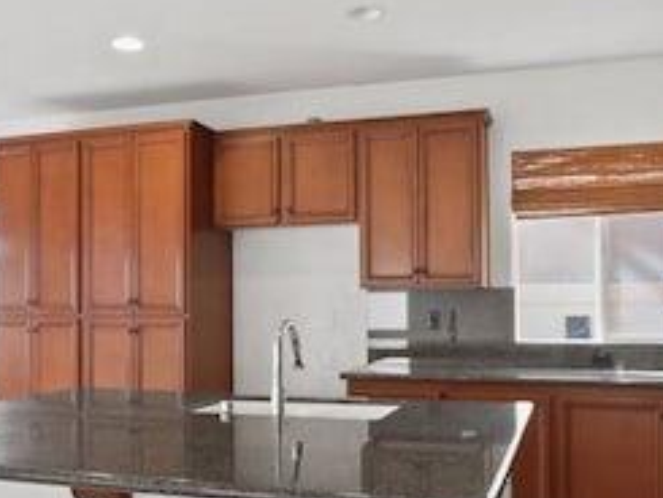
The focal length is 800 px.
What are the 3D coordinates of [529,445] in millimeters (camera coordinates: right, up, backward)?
(1011, -1011, -4114)

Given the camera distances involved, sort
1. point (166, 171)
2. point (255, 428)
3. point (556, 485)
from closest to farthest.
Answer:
1. point (255, 428)
2. point (556, 485)
3. point (166, 171)

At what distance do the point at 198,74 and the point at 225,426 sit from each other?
2.79 metres

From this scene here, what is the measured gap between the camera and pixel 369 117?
4.88 meters

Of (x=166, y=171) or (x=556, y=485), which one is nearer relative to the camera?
(x=556, y=485)

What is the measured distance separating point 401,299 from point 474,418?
2252mm

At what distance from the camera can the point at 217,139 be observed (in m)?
5.00

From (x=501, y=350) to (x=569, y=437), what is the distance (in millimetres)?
752

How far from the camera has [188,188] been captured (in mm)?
4708

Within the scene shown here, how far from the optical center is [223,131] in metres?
5.10

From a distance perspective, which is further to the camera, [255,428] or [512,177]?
[512,177]

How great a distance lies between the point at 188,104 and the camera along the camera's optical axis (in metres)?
5.37

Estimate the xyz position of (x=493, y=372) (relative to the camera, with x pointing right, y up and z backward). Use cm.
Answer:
(85, -66, -425)

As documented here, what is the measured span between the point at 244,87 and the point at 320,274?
1257mm

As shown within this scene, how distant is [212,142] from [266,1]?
1.50 metres

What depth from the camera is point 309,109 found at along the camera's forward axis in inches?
201

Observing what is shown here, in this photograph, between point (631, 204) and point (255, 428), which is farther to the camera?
point (631, 204)

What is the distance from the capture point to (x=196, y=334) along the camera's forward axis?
4.70 m

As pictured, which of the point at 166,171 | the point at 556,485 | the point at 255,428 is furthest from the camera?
the point at 166,171

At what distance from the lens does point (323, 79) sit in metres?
4.91

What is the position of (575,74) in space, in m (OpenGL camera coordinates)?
(1.39, 0.99, -4.69)

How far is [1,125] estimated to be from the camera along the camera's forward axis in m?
5.91

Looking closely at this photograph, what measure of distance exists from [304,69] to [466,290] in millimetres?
1600
